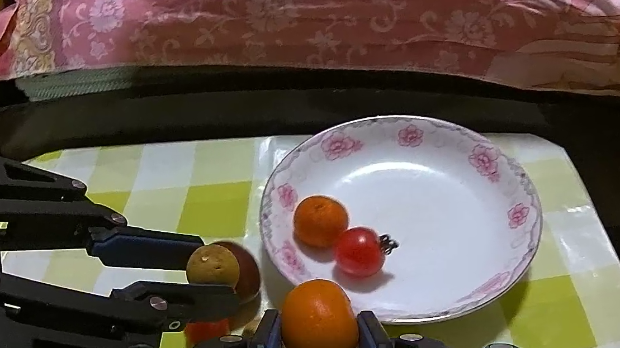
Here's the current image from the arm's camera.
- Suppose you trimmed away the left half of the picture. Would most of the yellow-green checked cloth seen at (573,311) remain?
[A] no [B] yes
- B
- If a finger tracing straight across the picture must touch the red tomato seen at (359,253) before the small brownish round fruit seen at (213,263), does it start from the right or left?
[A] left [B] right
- B
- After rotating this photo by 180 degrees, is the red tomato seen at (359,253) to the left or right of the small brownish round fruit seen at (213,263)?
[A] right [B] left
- B
